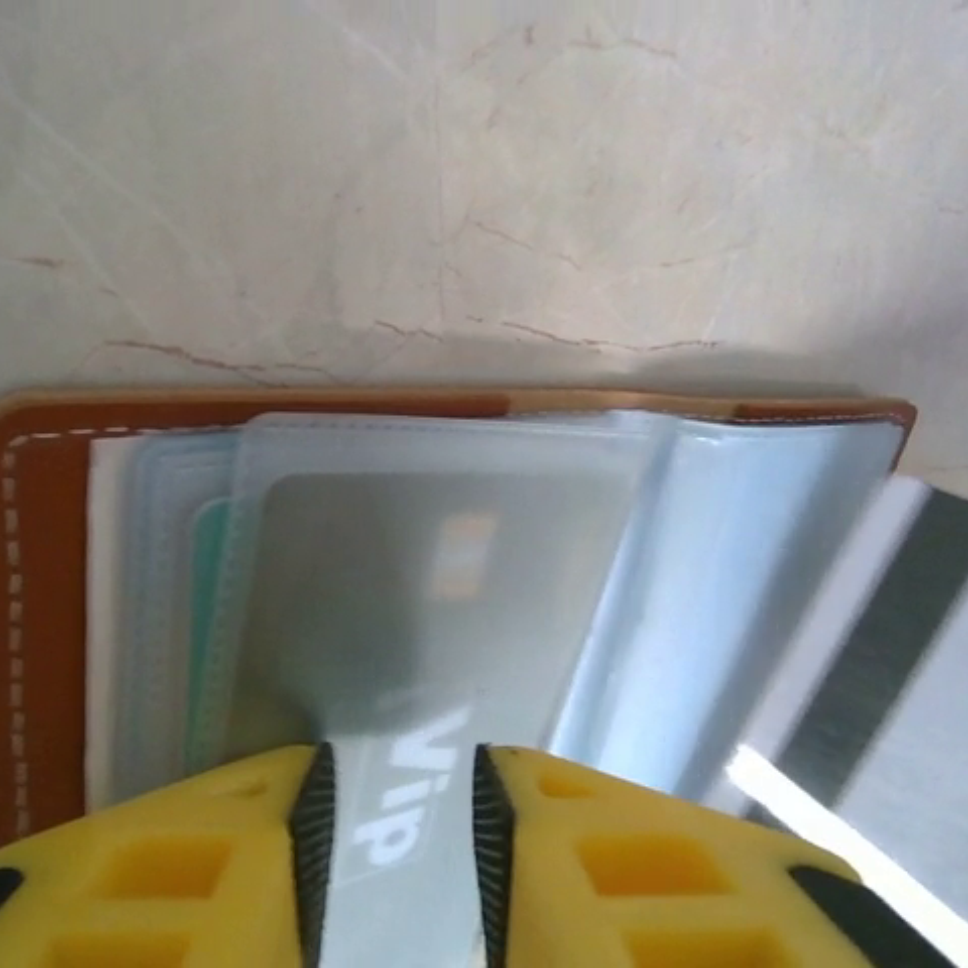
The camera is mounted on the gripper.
left or right of the gripper, the teal card seen at 210,585?

Left

How far do I need to slide sideways to line up with the grey card seen at 436,608?

Right 0.4 centimetres

How much more must the gripper move forward for its fingers to be level with the grey card seen at 436,608?

1.2 centimetres

